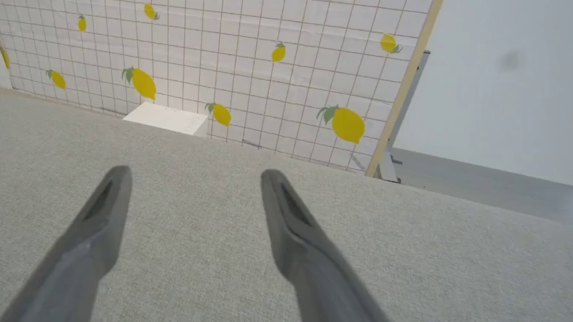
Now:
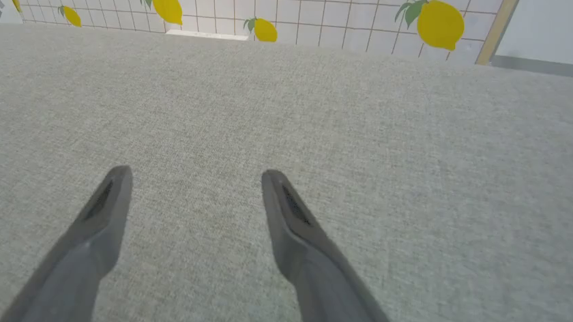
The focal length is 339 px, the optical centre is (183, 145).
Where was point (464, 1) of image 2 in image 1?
[364, 110]
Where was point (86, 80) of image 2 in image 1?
[107, 162]
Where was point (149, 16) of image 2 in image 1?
[128, 89]
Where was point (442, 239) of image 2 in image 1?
hidden
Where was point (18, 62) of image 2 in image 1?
[53, 140]
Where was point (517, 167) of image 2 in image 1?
[338, 233]
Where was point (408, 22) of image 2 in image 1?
[326, 120]
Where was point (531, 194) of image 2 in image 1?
[340, 246]
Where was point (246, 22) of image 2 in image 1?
[207, 105]
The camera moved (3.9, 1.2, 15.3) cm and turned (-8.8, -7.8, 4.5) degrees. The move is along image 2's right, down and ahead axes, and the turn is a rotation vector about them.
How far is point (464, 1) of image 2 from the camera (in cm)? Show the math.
Same point in image 1: (364, 110)
Lens distortion: too large to triangulate
Estimated depth ~ 57.6 cm
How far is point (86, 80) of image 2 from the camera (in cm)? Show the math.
Same point in image 1: (107, 162)
Lens distortion: small
Corrected for the turn = (107, 162) rotated by (8.8, 7.8, -4.5) degrees = (154, 114)
Disparity in x = 154 - 86 = 68 px
Pixels from centre = 154 - 183 = -29 px
Depth = (focal length * move right - pixels from centre * move ahead) / disparity = (339 * 3.9 - (-29) * 15.3) / 68 = (1322.1 - (-443.7)) / 68 = 1765.8 / 68 = 26.0 cm
